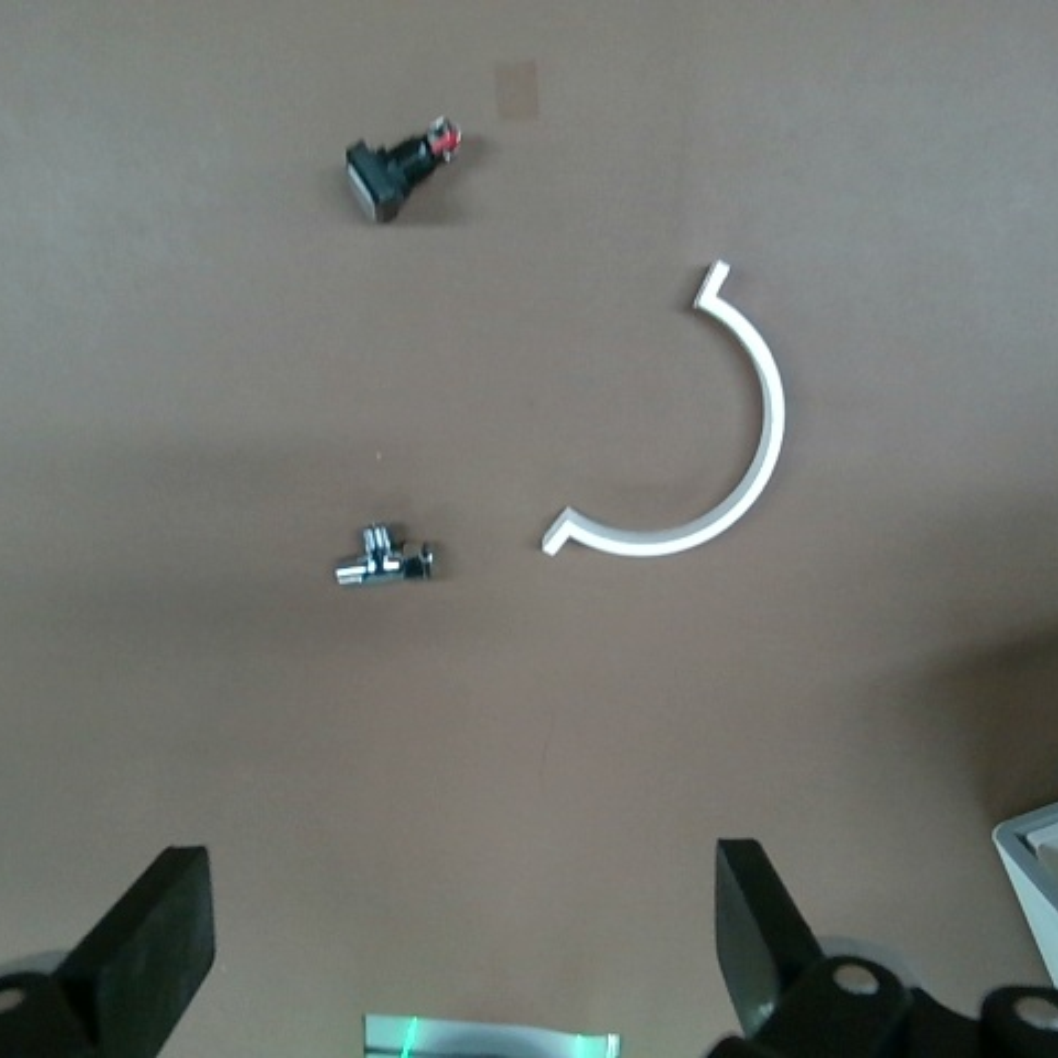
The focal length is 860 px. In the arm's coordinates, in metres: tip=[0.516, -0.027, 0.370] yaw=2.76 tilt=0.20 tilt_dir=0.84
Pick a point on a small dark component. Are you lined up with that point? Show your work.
Small dark component: at (386, 175)
Where the gripper would land: (546, 475)
Gap right in the image ≈ -0.080 m
Gap up in the image ≈ 0.169 m
Image right, in the arm's axes = (cos(yaw), sin(yaw)) = (cos(2.76), sin(2.76)) = (-0.928, 0.372)
Image up, in the arm's axes = (-sin(yaw), cos(yaw)) = (-0.372, -0.928)
Move = gap right · image right + gap up · image up = -0.080 · (-0.928, 0.372) + 0.169 · (-0.372, -0.928) = (0.011, -0.187) m
Target = tip + move = (0.516, -0.027) + (0.011, -0.187) = (0.527, -0.214) m
Length of the move = √(0.011² + (-0.187)²) = 0.187 m
Lined up (within 0.02 m)? 0.187 ≥ 0.02, so no
